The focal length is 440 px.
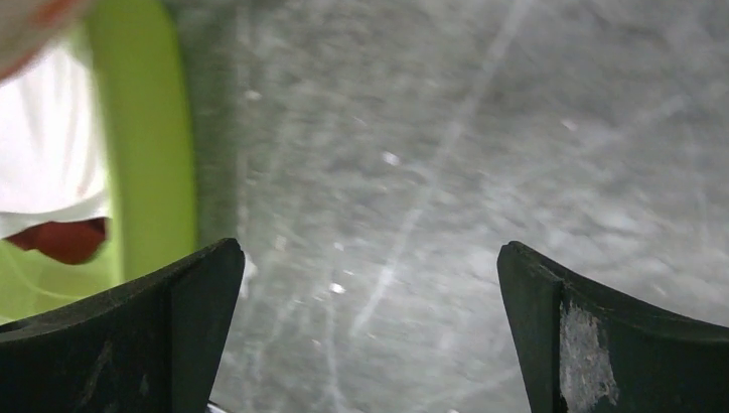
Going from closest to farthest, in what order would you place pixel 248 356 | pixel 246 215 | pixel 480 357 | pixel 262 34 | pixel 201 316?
pixel 201 316 → pixel 480 357 → pixel 262 34 → pixel 246 215 → pixel 248 356

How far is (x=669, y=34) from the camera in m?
0.18

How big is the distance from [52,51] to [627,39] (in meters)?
0.37

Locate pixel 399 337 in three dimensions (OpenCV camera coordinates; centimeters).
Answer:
(2.2, 8.2, 27.3)

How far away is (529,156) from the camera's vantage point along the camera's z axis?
0.22m

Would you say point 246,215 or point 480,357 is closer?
point 480,357

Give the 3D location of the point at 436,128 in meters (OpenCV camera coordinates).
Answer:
(0.040, -0.043, 0.238)

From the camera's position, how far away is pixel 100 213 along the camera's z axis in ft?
1.22

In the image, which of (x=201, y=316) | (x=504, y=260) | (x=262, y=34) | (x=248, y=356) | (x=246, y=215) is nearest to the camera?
(x=201, y=316)

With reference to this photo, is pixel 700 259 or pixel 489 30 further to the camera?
pixel 489 30

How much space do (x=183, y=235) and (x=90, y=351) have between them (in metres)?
0.27

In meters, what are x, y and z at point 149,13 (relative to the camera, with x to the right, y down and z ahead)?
(-0.147, -0.132, 0.301)

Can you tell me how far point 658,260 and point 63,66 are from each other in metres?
0.40

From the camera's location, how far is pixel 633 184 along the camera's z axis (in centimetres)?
19.4

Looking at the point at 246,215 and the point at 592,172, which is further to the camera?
the point at 246,215

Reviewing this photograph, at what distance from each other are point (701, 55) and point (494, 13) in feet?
0.30

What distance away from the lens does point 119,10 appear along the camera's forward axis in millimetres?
272

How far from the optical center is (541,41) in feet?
0.67

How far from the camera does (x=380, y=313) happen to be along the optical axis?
27.7 centimetres

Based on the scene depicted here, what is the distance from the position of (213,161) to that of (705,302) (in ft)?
1.02

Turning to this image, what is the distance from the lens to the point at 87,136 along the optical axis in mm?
343

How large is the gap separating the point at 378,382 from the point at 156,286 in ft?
0.71

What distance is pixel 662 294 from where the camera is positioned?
0.20 metres
